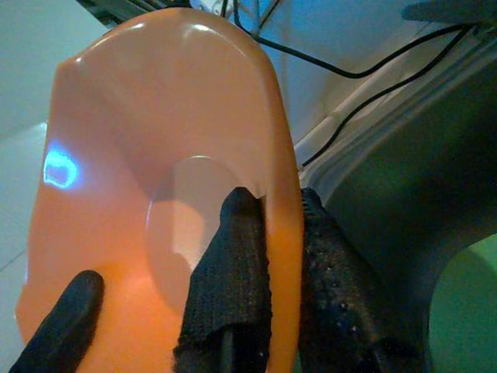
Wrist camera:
If someone blew on the blue glow from the side facing away from the middle of the photo, which way would it drift in the image, right or left?
right

Suppose the planner mirrors the frame horizontally. Which side, right or left, holds the blue glow?
right

